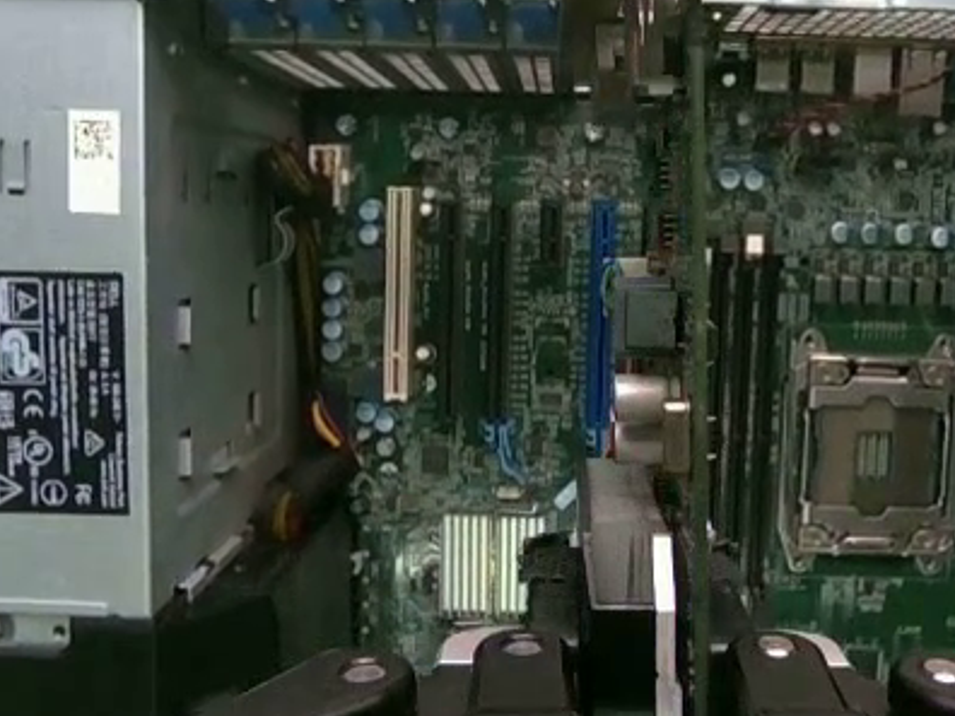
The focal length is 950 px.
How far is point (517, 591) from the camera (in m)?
0.394
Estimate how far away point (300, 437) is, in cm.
38.3
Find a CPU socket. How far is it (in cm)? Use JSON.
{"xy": [874, 425], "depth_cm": 39.1}
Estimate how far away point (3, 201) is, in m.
0.241
